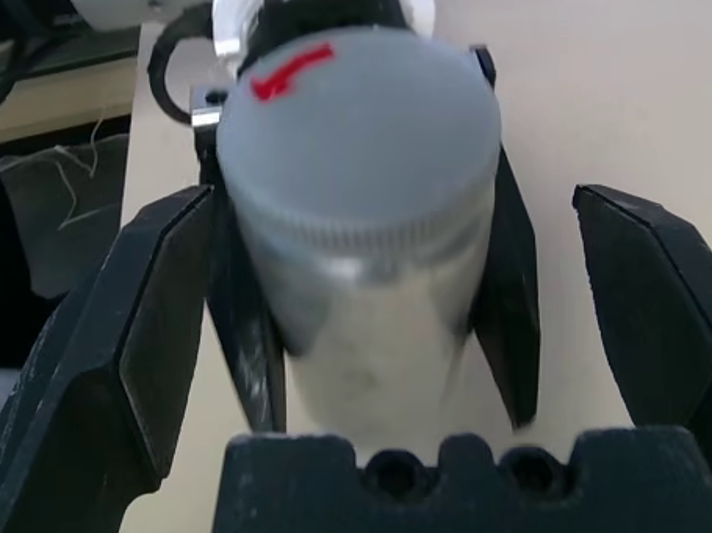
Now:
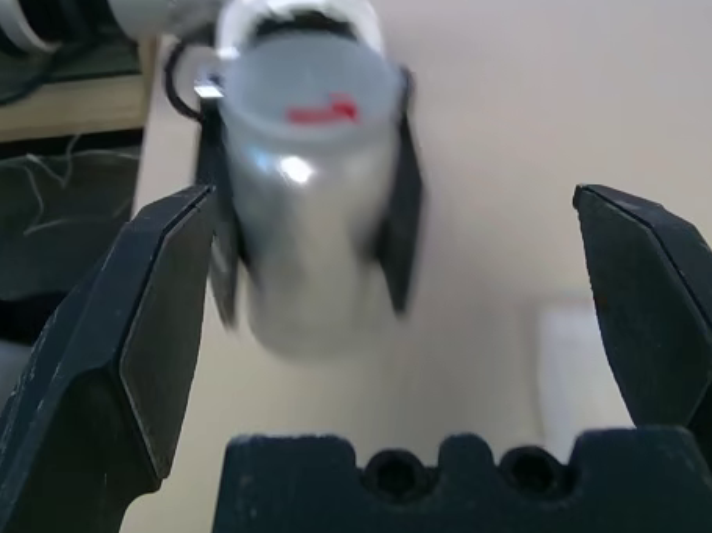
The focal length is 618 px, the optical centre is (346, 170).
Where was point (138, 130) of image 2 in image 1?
hidden
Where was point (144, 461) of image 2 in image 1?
on the gripper
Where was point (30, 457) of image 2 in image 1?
on the gripper
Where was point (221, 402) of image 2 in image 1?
hidden
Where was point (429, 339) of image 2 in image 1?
hidden
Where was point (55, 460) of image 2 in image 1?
on the gripper
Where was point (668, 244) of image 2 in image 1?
on the gripper
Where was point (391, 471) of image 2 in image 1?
on the gripper
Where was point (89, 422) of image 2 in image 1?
on the gripper
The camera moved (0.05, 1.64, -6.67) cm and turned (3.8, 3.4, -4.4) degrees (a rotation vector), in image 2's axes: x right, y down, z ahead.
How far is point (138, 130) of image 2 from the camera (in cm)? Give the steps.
In image 1: hidden, so can't triangulate
Estimated depth: about 127.1 cm
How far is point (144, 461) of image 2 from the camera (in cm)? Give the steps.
In image 1: it moves with the camera, so can't triangulate
Estimated depth: about 8.4 cm
